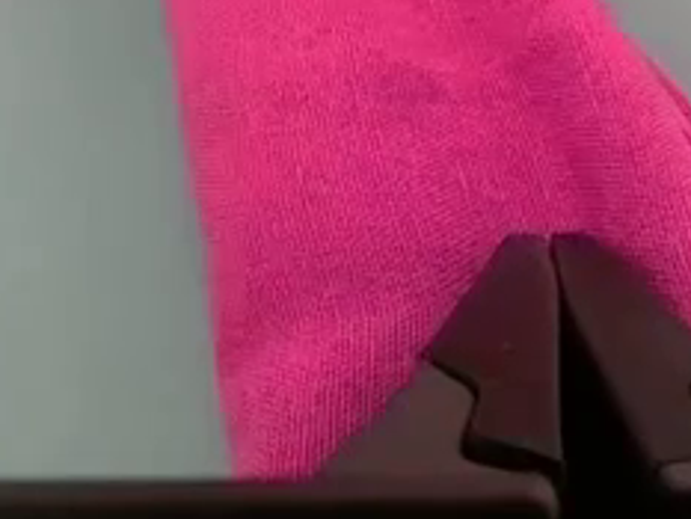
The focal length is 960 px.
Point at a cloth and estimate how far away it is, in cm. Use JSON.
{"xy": [428, 111], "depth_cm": 12.6}
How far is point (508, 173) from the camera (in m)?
0.121
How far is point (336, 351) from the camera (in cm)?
11.1
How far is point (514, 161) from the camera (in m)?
0.121
